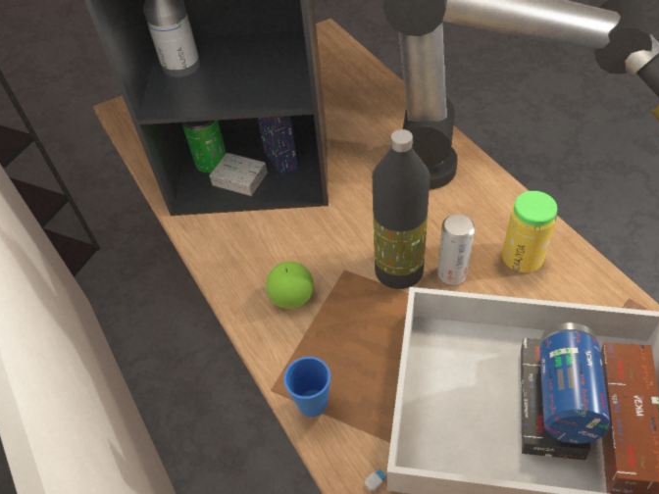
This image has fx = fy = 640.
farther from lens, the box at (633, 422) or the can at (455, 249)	the can
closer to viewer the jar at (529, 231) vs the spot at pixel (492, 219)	the jar at (529, 231)
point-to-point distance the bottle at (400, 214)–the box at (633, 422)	44 centimeters
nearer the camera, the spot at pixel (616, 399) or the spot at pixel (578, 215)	the spot at pixel (616, 399)
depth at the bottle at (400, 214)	96 centimeters
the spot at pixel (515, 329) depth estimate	103 centimeters
